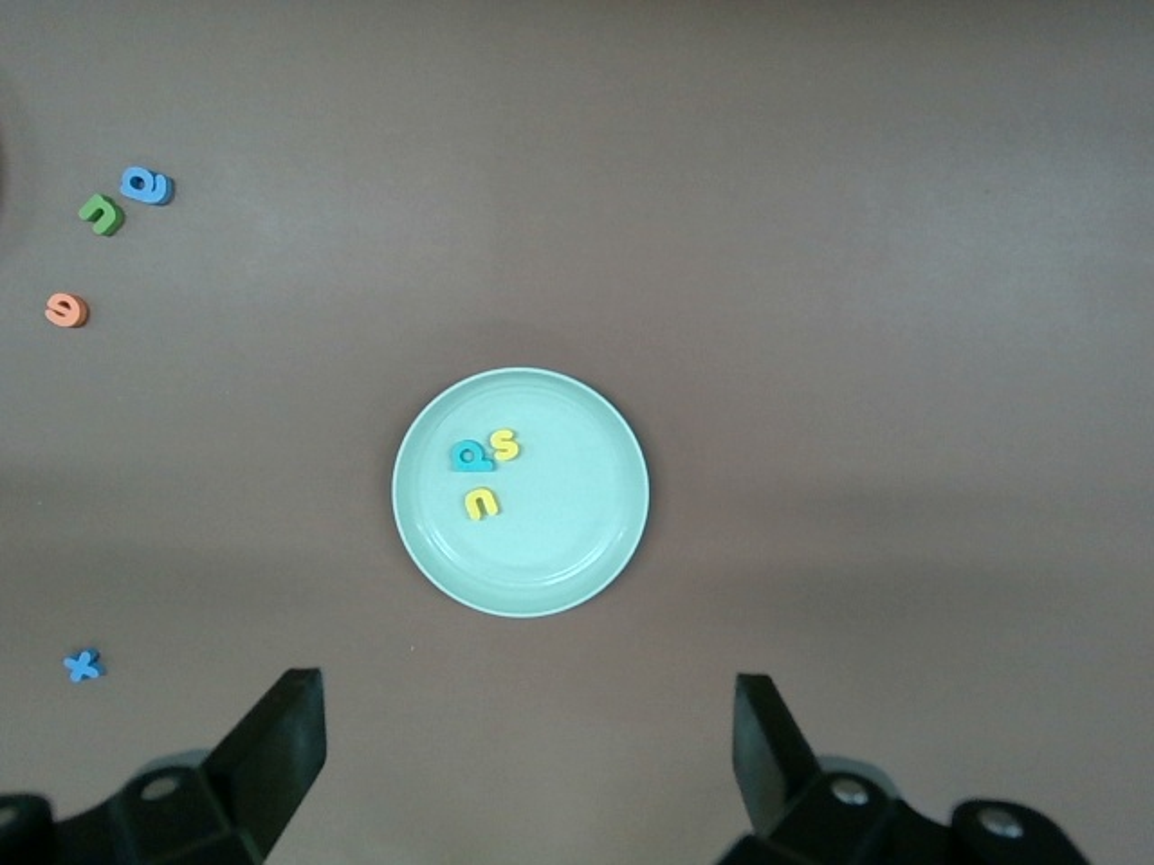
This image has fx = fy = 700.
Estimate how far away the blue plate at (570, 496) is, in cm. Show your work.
Physical span ~ 19.7 cm
Edges: (393, 492), (648, 492)
Apparent span = 648 - 393 = 255 px
Depth = focal length * physical span / apparent span = 700 * 19.7 / 255 = 54.1 cm
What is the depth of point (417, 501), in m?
0.55
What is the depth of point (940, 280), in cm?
54.0
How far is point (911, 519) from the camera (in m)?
0.57
